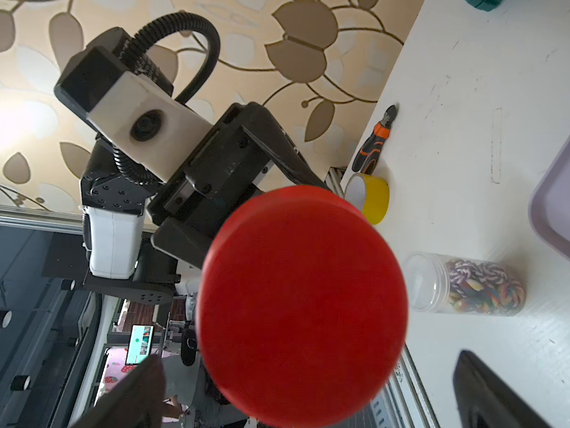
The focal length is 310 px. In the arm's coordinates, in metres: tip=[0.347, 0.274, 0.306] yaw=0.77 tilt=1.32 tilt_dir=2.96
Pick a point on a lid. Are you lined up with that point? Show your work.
Lid: at (301, 304)
Going straight down, the gripper lands at: (303, 373)
Offset right in the image ≈ 0.004 m
Offset up in the image ≈ 0.018 m
Image right, in the arm's axes = (cos(yaw), sin(yaw)) = (cos(0.77), sin(0.77)) = (0.718, 0.696)
Image up, in the arm's axes = (-sin(yaw), cos(yaw)) = (-0.696, 0.718)
Move = offset right × image right + offset up × image up = 0.004 × (0.718, 0.696) + 0.018 × (-0.696, 0.718) = (-0.010, 0.016) m
New position = tip + move = (0.347, 0.274) + (-0.010, 0.016) = (0.337, 0.290) m
Distance to move = √((-0.010)² + 0.016²) = 0.019 m
Lined up (within 0.02 m)? 0.019 < 0.02, so yes
